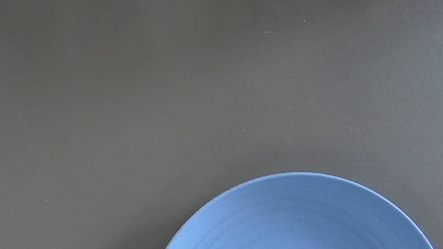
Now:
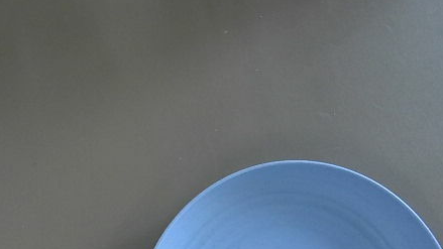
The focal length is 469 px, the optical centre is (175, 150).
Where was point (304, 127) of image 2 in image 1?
[331, 138]
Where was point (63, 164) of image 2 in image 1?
[91, 145]
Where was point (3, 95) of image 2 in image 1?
[40, 69]
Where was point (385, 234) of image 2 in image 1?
out of view
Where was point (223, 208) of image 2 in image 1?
[241, 209]
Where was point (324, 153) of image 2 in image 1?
[347, 167]
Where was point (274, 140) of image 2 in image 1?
[300, 148]
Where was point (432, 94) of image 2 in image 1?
out of view
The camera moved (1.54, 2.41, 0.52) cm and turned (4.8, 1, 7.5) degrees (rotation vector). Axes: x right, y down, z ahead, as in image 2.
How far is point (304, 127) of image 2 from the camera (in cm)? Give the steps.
In image 1: (331, 138)
Lens distortion: small
Corrected for the turn = (331, 138) rotated by (-4.8, -1, -7.5) degrees = (322, 158)
Parallax in y = 158 - 127 = 31 px
Pixels from centre = 158 - 150 = 8 px
Depth = (focal length · move down - pixels from centre · move ahead) / parallax = (469 · 2.41 - 8 · 0.52) / 31 = (1130.29 - 4.16) / 31 = 1126.13 / 31 = 36.3 cm
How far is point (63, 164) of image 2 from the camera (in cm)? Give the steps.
In image 1: (91, 145)
Lens distortion: small
Corrected for the turn = (91, 145) rotated by (-4.8, -1, -7.5) degrees = (85, 196)
Parallax in y = 196 - 164 = 32 px
Pixels from centre = 196 - 150 = 46 px
Depth = (focal length · move down - pixels from centre · move ahead) / parallax = (469 · 2.41 - 46 · 0.52) / 32 = (1130.29 - 23.92) / 32 = 1106.37 / 32 = 34.6 cm
